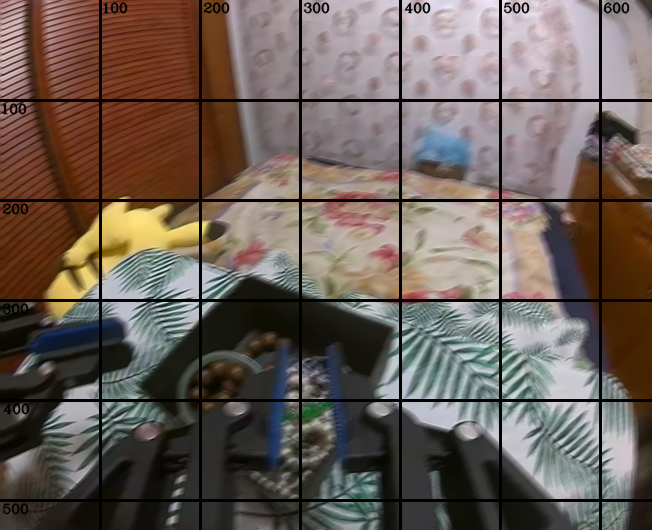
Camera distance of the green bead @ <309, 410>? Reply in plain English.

It's roughly 16.4 centimetres from the lens.

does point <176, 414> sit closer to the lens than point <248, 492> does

No.

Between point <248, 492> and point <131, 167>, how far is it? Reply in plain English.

~106.6 centimetres

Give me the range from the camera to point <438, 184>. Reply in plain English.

116.6 centimetres, roughly.

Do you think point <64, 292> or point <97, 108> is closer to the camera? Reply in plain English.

It looks like point <64, 292> is nearer.

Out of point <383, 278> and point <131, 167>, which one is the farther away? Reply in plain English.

The more distant is point <131, 167>.

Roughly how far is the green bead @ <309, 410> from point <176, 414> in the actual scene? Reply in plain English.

It comes to 11.1 centimetres.

